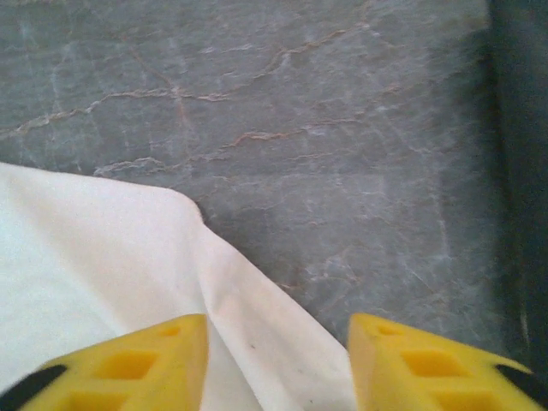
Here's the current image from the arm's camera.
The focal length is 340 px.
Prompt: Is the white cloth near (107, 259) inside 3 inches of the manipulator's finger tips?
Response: No

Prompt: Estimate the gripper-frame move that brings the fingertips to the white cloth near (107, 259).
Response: Left 3.7 inches / down 1.4 inches / forward 3.3 inches

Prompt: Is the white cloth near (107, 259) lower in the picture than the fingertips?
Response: No

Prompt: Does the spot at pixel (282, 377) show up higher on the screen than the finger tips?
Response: No

